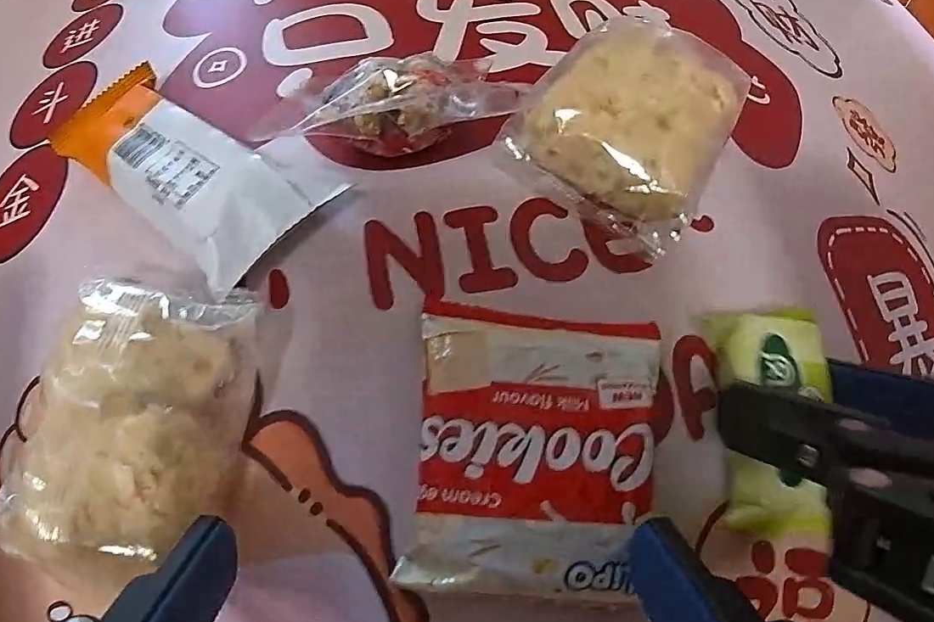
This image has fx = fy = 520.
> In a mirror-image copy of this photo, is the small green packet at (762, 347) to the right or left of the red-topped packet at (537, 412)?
left
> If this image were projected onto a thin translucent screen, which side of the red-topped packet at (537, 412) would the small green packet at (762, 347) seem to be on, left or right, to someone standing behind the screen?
left
